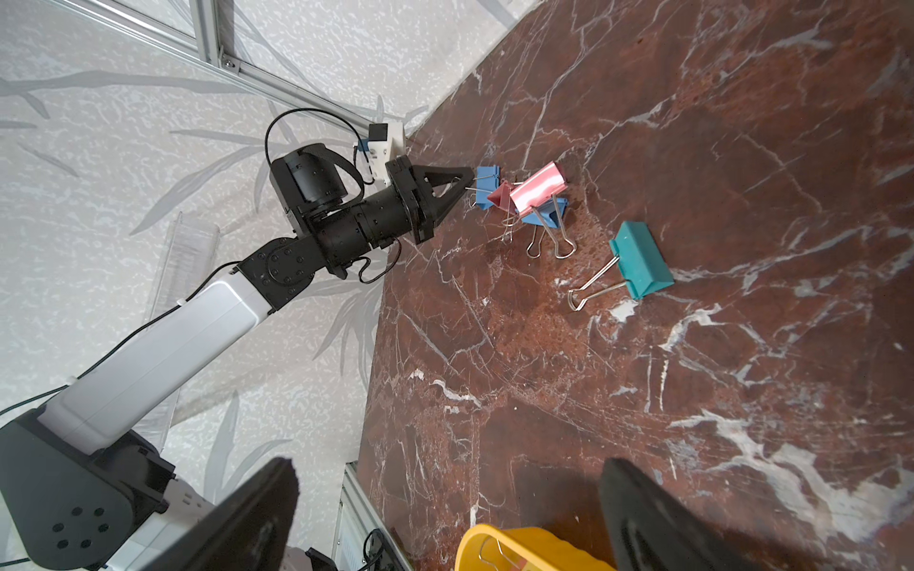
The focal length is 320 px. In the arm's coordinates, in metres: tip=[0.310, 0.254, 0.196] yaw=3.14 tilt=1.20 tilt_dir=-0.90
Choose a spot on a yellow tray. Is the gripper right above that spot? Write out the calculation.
Yellow tray: at (531, 550)
Spot straight below the gripper: (724, 444)
Gap right in the picture ≈ -0.101 m
Gap up in the picture ≈ -0.065 m
Picture right, in the arm's axes = (cos(yaw), sin(yaw)) = (cos(3.14), sin(3.14)) = (-1.000, 0.002)
Picture up, in the arm's axes = (-sin(yaw), cos(yaw)) = (-0.002, -1.000)
Move = gap right * picture right + gap up * picture up = -0.101 * (-1.000, 0.002) + (-0.065) * (-0.002, -1.000) = (0.101, 0.065) m
Goal = tip + move = (0.310, 0.254) + (0.101, 0.065) = (0.411, 0.319) m
Distance to move = sqrt(0.101^2 + 0.065^2) = 0.120 m
Lined up (within 0.02 m)? 0.120 >= 0.02, so no
